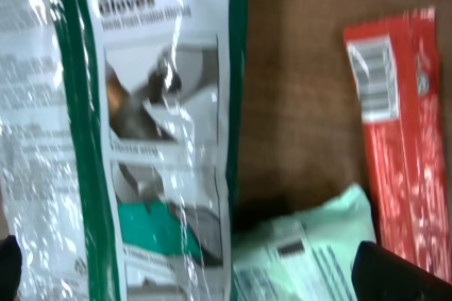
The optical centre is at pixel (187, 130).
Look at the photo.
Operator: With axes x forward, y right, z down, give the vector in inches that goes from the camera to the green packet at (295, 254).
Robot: (5.6, 1.8, 2.0)
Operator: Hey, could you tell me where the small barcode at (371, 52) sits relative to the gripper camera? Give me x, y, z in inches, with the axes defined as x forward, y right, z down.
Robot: (5.3, 2.9, -1.2)
